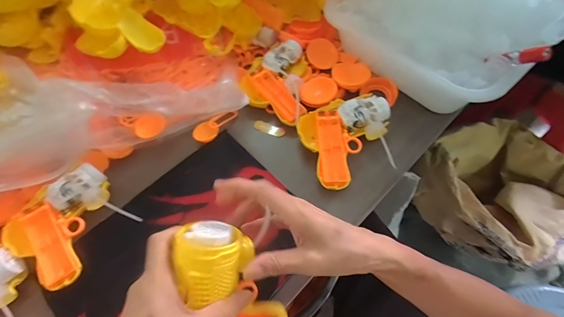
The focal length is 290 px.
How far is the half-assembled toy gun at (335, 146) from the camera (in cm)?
42.2
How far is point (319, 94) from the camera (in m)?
0.46
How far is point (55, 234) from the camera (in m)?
0.36
